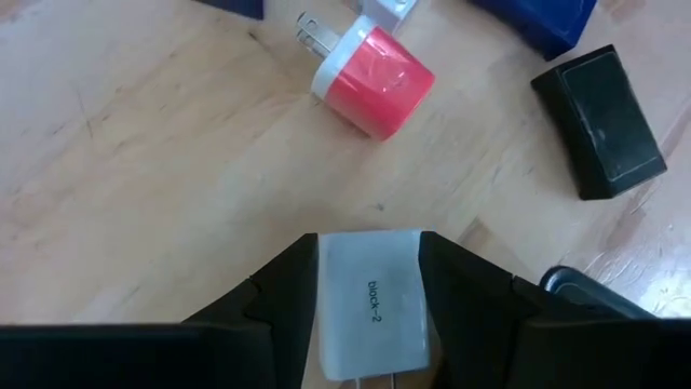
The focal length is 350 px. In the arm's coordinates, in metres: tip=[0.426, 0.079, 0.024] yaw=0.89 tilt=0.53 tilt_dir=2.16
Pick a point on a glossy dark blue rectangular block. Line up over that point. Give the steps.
Glossy dark blue rectangular block: at (551, 21)
Going straight down, the gripper lands at: (370, 253)
Error right in the picture ≈ 0.085 m
Error up in the picture ≈ 0.101 m
Picture right, in the arm's axes = (cos(yaw), sin(yaw)) = (cos(0.89), sin(0.89)) = (0.629, 0.777)
Picture up, in the arm's axes = (-sin(yaw), cos(yaw)) = (-0.777, 0.629)
Move = error right × picture right + error up × picture up = 0.085 × (0.629, 0.777) + 0.101 × (-0.777, 0.629) = (-0.025, 0.130) m
Target = tip + move = (0.426, 0.079) + (-0.025, 0.130) = (0.401, 0.209) m
Distance to move = √((-0.025)² + 0.130²) = 0.132 m
Lined up before the move (within 0.02 m)? 0.132 ≥ 0.02, so no
